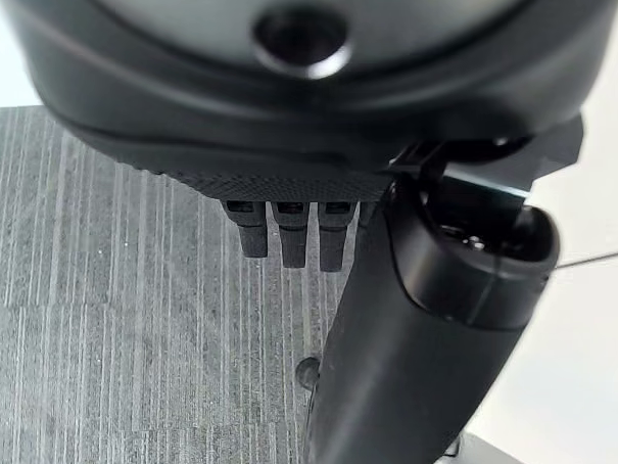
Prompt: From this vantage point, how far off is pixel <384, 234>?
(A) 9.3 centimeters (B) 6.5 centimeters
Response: (B)

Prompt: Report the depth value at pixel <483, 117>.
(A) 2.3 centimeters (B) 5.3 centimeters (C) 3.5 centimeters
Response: (B)

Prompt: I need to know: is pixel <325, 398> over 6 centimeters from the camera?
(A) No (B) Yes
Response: (B)

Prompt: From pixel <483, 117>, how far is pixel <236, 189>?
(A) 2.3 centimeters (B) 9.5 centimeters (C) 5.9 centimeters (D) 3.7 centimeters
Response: (C)

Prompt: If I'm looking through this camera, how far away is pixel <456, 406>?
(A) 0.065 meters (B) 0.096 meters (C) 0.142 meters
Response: (A)

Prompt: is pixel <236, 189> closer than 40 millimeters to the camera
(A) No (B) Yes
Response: (A)

